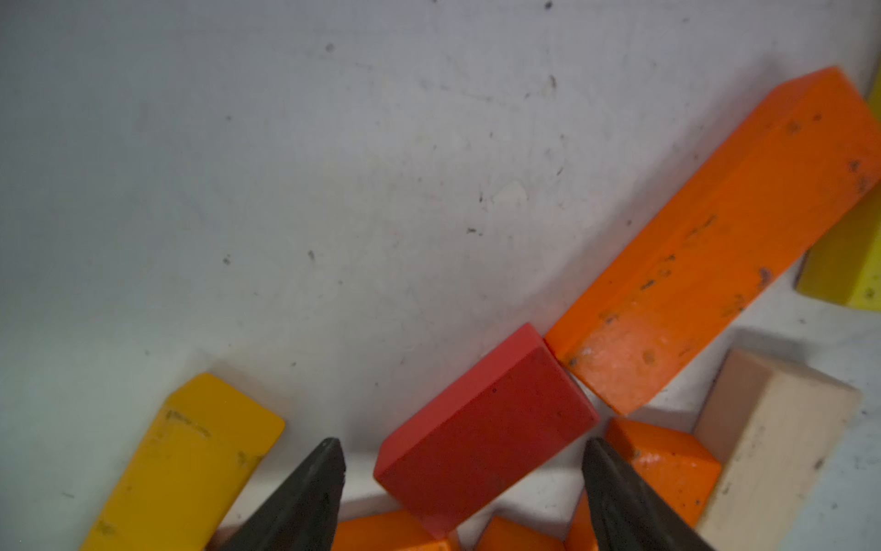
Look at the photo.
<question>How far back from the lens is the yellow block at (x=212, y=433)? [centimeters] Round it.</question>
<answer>8 cm.</answer>
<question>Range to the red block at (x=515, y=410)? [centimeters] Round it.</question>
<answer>9 cm.</answer>
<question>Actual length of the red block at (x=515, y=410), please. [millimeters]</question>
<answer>61 mm.</answer>
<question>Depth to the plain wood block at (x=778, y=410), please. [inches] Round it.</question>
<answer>3 in.</answer>
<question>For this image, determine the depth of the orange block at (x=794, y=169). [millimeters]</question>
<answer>74 mm.</answer>
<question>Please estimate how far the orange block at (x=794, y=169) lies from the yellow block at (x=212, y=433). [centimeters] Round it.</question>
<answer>16 cm.</answer>
